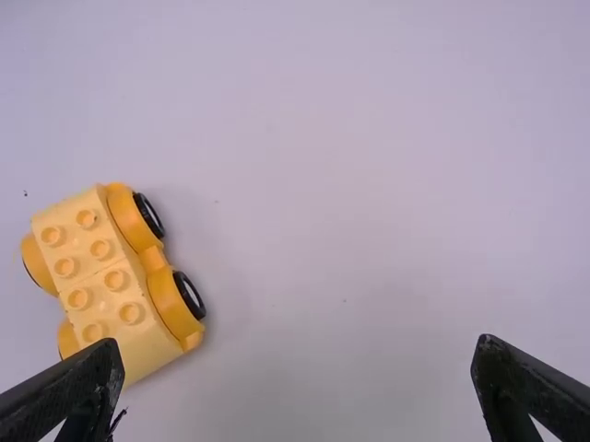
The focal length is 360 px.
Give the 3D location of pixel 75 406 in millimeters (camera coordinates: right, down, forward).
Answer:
(-47, 38, 76)

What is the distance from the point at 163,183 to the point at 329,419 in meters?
0.16

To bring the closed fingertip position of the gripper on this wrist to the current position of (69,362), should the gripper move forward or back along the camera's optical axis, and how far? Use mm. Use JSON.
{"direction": "back", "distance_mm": 17}

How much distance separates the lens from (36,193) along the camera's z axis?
0.671 feet

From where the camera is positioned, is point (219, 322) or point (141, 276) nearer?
point (141, 276)

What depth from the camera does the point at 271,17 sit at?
0.25 m

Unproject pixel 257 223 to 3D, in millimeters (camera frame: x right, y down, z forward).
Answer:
(-22, -1, 206)

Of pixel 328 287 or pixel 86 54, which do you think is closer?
pixel 328 287

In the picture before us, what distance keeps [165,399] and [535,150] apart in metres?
0.26

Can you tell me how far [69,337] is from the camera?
155mm

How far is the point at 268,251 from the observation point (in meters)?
0.20

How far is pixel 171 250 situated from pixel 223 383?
7.5cm

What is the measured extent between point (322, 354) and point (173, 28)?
0.23 m

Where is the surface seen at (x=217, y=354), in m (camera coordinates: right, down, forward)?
(-0.041, 0.067, 0.185)

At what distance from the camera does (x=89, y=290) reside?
0.15 m

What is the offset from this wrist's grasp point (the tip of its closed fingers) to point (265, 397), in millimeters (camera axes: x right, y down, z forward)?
(-16, 52, 86)

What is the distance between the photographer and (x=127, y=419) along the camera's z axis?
0.574 feet

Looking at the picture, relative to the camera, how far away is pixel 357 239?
205 mm

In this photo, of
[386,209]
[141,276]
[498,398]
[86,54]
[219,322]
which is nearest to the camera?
[498,398]

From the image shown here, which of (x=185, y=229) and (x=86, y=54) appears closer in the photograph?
(x=185, y=229)

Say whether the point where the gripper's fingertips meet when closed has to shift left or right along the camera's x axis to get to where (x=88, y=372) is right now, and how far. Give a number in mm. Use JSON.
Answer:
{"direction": "left", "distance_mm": 47}

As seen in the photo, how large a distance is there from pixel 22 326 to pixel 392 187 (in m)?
0.21

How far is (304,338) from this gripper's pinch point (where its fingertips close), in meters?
0.10

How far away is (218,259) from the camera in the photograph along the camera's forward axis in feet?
0.65

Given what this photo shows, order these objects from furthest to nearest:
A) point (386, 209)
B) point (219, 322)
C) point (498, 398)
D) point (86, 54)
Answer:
1. point (86, 54)
2. point (386, 209)
3. point (219, 322)
4. point (498, 398)

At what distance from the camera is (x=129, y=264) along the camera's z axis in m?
0.16

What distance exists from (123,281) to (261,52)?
0.17m
